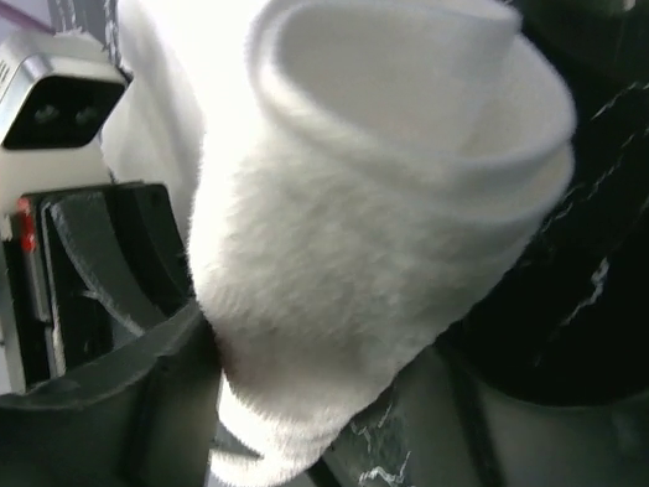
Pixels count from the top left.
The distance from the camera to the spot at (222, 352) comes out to 12.1 cm.
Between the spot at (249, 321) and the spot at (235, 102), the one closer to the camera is the spot at (235, 102).
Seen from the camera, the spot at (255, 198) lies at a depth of 8.6 cm.
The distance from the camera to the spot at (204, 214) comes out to 9.6 cm.
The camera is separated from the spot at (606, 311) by 10.0 cm.
